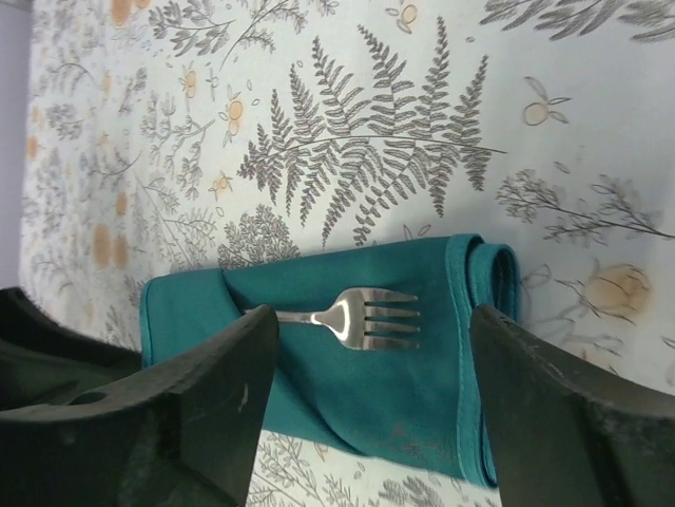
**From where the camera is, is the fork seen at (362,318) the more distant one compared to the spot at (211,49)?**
No.

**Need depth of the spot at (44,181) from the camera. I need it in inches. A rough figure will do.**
Around 21 in.

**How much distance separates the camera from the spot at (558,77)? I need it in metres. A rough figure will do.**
Around 0.15 m.

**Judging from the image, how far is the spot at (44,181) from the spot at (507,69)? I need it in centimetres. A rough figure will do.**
Around 52 cm.

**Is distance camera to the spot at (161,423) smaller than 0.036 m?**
No.

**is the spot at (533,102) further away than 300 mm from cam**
No.

